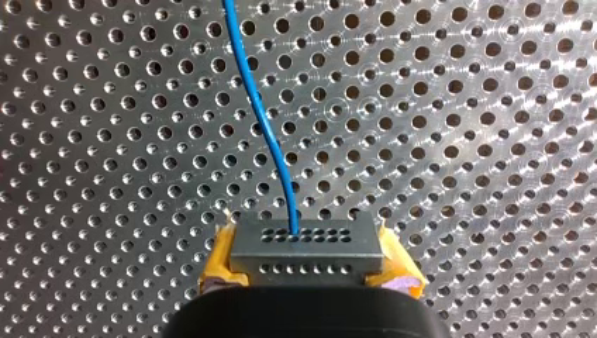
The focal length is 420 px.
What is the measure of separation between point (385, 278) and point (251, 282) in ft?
0.12

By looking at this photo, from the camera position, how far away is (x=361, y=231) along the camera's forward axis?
0.12m

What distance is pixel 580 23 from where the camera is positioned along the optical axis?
0.24 metres

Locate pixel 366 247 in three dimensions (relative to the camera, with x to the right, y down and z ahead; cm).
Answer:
(1.8, 1.8, 11.4)

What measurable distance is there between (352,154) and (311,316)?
0.667ft

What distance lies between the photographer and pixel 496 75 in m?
0.25

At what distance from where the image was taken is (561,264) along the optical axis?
28.9 centimetres

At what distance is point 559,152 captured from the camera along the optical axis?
0.26m

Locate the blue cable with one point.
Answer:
(261,120)

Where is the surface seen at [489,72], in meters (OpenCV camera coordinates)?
(0.110, -0.063, 0.249)

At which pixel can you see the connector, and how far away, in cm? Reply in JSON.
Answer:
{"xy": [306, 244], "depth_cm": 11.6}

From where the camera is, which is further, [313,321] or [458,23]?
[458,23]

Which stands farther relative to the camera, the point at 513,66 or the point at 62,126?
the point at 62,126

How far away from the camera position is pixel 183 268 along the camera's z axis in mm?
307

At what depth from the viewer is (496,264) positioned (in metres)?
0.29

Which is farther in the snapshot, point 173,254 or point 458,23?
point 173,254

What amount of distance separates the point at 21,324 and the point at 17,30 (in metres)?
0.22

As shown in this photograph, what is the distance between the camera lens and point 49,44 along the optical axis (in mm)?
260

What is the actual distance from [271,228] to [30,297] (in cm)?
29.0
